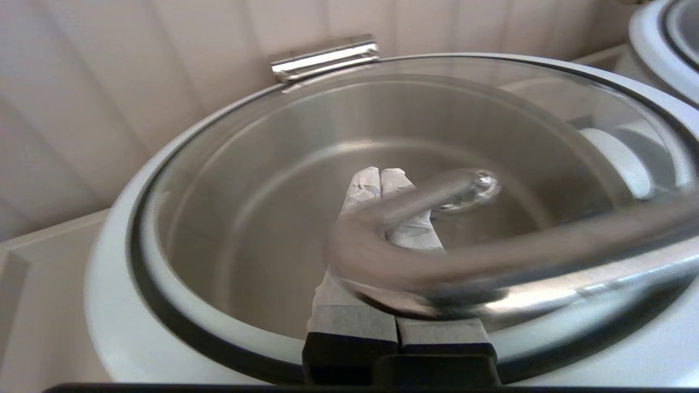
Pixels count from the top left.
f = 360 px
depth of the spot at (499, 129) (mm): 308
dist the spot at (21, 275) to the spot at (80, 243) (mm): 62
the spot at (21, 275) distance from viewpoint (mm): 389
nearer to lens (the spot at (55, 303) / the spot at (195, 176)): spot at (195, 176)
the spot at (208, 374) or the spot at (597, 35) farther away: spot at (597, 35)
sensor-to-spot at (80, 243) distance (mm): 411
